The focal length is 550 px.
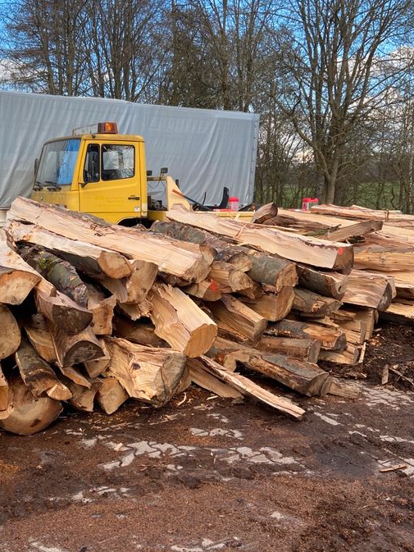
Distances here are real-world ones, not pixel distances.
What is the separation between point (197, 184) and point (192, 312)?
10589 millimetres

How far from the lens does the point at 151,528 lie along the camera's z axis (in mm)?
3084

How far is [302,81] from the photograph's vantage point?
65.7 ft

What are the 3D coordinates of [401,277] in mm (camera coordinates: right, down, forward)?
(2420, 24, 7002)

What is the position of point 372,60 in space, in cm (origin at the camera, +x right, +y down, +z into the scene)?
(565, -737, 1930)

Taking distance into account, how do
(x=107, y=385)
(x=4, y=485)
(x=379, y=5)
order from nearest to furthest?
(x=4, y=485) → (x=107, y=385) → (x=379, y=5)

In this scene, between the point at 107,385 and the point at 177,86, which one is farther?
the point at 177,86

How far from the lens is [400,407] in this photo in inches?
203

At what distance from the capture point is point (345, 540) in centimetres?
304

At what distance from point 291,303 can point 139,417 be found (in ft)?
6.37

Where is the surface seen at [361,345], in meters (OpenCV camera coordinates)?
(1.66, 0.76, 6.02)

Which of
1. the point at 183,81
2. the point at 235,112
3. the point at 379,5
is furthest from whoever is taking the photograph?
the point at 183,81

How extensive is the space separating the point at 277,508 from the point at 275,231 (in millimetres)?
3579

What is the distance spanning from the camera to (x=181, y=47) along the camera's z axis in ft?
73.1

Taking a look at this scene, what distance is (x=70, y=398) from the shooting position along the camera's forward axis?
4307 millimetres

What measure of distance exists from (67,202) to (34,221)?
2.71 meters

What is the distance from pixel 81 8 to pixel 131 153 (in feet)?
48.2

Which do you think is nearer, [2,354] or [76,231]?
[2,354]

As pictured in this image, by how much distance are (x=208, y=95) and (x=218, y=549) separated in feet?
71.6

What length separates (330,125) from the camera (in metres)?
20.0

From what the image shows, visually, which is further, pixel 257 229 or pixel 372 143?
pixel 372 143

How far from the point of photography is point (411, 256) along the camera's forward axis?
6.97 m

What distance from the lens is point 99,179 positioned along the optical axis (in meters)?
9.21
